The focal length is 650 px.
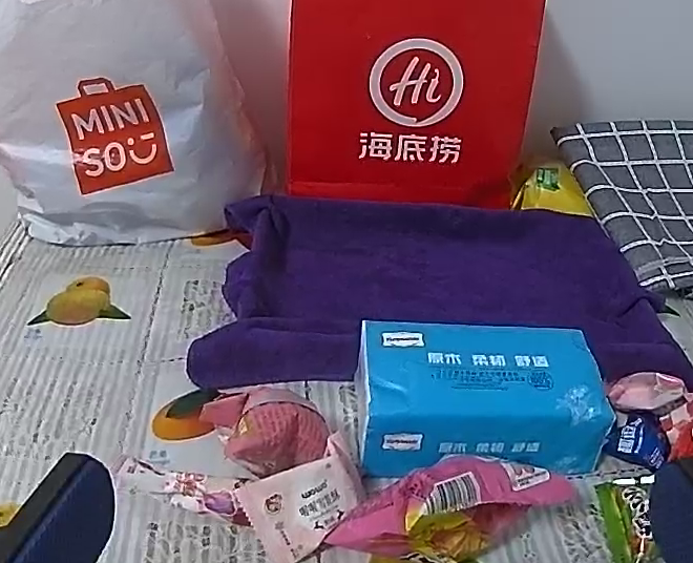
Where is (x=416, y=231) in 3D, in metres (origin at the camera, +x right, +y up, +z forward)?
(0.067, 0.048, 0.618)

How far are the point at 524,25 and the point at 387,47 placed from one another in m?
0.13

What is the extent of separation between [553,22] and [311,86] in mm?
289

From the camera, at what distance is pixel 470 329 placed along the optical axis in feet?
1.40

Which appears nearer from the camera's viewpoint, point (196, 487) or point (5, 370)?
point (196, 487)

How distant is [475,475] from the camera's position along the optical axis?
308mm

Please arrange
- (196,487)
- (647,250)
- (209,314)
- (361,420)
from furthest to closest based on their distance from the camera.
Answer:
(647,250) > (209,314) > (361,420) > (196,487)

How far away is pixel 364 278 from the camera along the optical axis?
564 mm

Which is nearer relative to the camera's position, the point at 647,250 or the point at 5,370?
the point at 5,370

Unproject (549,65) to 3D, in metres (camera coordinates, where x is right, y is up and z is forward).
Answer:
(0.224, 0.241, 0.667)

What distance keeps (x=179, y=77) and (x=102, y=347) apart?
0.737ft

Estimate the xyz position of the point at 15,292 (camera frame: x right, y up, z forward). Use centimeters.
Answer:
(-29.2, -1.0, 51.6)

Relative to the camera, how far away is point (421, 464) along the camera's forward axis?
15.09 inches

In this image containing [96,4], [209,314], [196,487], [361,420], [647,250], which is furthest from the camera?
[647,250]

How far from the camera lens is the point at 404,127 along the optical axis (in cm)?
58.4

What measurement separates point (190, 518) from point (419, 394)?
0.507ft

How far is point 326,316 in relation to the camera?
0.52 meters

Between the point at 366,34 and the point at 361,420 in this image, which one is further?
the point at 366,34

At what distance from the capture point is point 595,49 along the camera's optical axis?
65.7 cm

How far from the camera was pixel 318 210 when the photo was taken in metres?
0.61

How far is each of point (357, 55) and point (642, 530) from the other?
1.432 feet

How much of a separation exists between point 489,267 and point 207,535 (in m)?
0.36

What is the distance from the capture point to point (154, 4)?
45.6 centimetres
